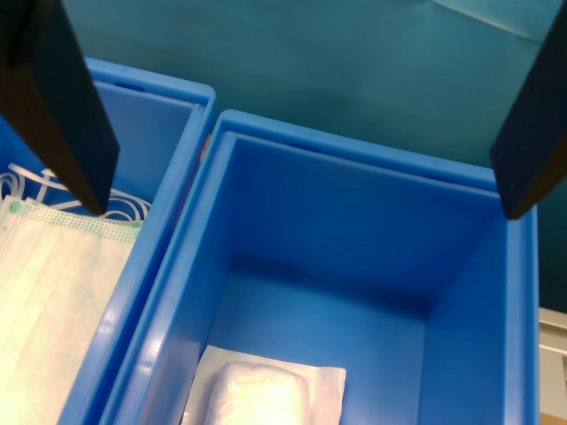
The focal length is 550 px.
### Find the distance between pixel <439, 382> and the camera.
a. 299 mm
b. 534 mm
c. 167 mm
a.

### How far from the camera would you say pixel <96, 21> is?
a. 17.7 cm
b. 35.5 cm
b.

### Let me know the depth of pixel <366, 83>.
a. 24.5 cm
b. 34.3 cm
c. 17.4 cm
b.

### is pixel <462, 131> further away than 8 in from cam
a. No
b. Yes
b.

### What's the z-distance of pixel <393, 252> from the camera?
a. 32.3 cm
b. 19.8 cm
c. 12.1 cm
a.

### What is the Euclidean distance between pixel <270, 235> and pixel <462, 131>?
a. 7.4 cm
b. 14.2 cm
b.

